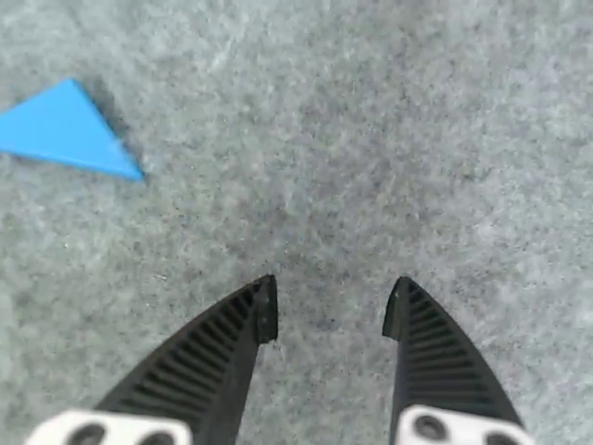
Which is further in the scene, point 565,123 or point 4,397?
point 565,123

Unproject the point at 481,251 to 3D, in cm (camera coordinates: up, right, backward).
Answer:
(-1.0, 6.2, -14.7)

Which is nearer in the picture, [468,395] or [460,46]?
[468,395]

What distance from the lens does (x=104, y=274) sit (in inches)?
5.09

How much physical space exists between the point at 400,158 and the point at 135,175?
0.09 meters

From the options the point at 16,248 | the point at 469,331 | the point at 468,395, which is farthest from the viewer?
the point at 469,331

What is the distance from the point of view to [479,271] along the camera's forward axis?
14.7 centimetres

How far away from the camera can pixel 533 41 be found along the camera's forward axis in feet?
0.49

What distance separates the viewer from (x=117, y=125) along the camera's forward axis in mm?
129

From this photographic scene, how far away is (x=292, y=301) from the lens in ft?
0.45

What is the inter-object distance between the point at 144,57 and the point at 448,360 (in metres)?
0.12

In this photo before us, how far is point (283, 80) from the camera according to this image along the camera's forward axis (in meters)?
0.14

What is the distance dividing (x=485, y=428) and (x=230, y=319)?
0.200 ft

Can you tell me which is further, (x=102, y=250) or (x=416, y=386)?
(x=102, y=250)

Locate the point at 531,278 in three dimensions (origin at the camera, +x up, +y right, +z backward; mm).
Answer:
(-20, 81, -150)

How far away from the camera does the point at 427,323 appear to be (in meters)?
0.10

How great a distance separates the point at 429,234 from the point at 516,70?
2.57 inches

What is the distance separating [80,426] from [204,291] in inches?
2.55

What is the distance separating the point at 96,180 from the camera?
12.8 cm

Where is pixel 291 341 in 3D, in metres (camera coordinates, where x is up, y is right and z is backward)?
(-0.039, -0.005, -0.138)

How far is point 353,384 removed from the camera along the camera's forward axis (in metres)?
0.14

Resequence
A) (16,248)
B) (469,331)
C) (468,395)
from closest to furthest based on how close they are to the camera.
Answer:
1. (468,395)
2. (16,248)
3. (469,331)

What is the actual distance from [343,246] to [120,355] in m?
0.08
